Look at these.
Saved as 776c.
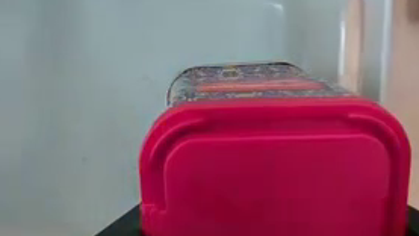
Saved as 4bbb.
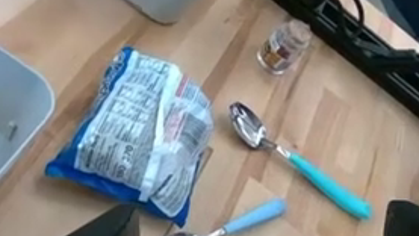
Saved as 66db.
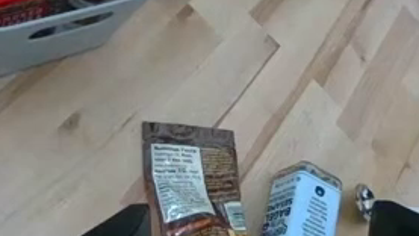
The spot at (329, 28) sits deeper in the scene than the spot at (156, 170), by 151 millimetres.
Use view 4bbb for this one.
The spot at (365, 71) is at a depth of 687 millimetres.
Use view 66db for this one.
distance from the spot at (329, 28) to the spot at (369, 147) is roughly 130 millimetres
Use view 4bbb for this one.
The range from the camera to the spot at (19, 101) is 348 millimetres.
